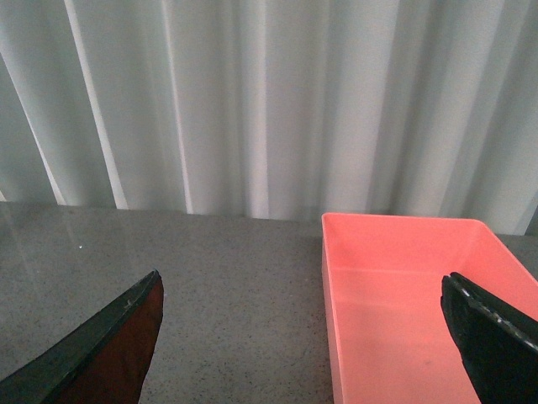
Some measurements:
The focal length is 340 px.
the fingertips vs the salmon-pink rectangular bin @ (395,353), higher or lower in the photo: Higher.
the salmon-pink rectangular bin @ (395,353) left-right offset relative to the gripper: 5.9 inches to the right.
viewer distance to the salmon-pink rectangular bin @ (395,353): 16.4 inches.
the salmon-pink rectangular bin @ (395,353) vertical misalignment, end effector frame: 11.8 inches down.
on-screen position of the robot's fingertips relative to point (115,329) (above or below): Above.
